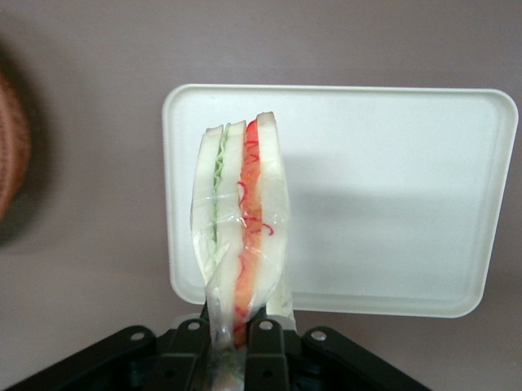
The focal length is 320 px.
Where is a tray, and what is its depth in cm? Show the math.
Pixel: (391, 195)
Edge pixels: (336, 311), (341, 87)
Size in the image = sqrt((341 - 336)**2 + (311 - 87)**2) = 224 px
Actual size ~ 27.2 cm
Distance from the camera = focal length * actual size / size in the image = 320 * 27.2 / 224 = 38.9 cm
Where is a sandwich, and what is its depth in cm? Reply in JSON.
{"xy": [242, 237], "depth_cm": 15.2}
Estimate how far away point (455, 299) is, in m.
0.389
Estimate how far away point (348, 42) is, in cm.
33.4
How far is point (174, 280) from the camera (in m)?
0.401
